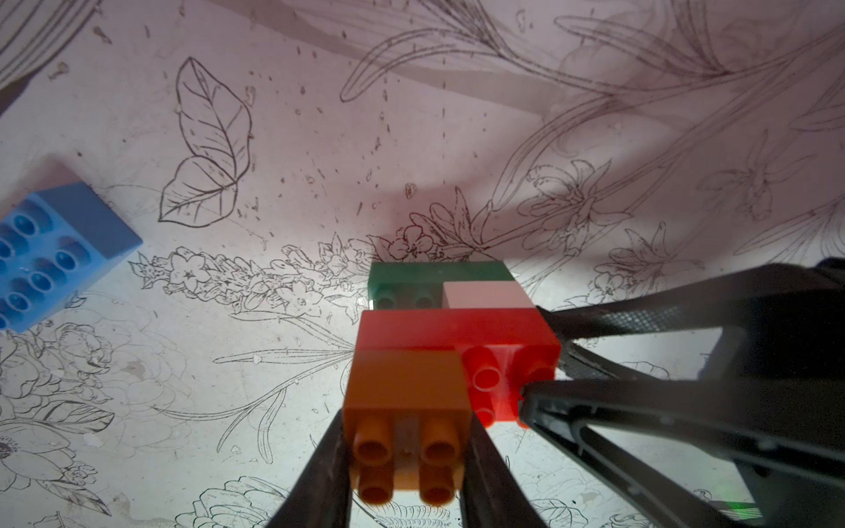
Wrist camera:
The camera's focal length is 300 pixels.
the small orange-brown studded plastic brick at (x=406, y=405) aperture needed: 1.2 inches
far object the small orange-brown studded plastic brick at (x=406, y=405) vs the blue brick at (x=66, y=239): the blue brick
